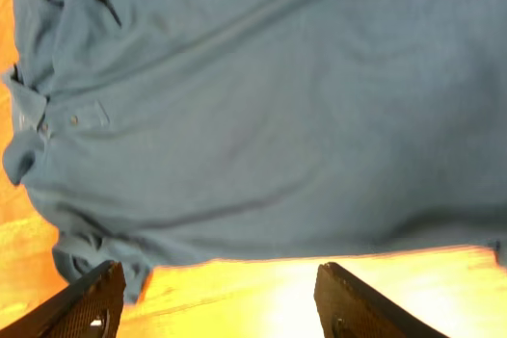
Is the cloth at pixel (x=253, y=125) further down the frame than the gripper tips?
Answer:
No.
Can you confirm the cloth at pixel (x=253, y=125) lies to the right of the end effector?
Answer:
Yes.
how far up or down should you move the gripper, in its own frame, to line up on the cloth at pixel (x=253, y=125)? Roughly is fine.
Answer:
Down: 4cm.
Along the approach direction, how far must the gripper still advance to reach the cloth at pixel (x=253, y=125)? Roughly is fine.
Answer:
Approx. 27cm.
